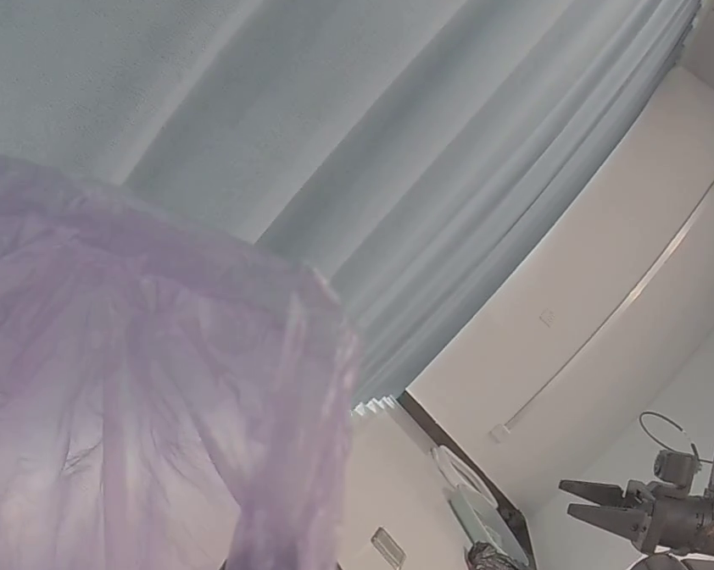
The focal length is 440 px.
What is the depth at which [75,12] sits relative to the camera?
0.186 meters

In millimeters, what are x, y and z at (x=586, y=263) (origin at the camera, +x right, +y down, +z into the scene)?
(1266, -126, 2348)

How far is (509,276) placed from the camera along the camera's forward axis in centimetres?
238.3

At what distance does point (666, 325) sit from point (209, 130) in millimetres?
2640

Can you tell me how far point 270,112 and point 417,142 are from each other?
10.07 inches

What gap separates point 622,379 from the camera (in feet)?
7.377

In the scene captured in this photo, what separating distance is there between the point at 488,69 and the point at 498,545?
1.711 m

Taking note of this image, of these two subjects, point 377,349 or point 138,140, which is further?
point 377,349

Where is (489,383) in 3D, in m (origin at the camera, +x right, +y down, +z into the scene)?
(0.742, 0.530, 2.390)

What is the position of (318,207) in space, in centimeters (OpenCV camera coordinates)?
(-4.7, -9.9, 55.4)

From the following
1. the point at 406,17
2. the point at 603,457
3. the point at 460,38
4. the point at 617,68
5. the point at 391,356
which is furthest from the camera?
the point at 603,457

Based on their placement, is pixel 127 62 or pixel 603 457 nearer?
pixel 127 62

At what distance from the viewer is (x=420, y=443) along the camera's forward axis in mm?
2108

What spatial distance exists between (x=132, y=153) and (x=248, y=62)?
16.5cm

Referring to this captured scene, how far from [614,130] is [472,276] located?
3.638 feet

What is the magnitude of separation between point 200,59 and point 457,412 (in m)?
2.417

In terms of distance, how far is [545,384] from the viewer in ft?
7.685

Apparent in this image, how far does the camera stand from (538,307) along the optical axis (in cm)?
238.3

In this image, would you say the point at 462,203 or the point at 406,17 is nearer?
the point at 406,17

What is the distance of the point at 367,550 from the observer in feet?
3.331

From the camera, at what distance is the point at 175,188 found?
13.84 inches

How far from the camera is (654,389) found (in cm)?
219.5

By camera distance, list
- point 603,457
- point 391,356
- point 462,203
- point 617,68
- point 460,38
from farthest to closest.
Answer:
point 603,457 → point 391,356 → point 617,68 → point 462,203 → point 460,38
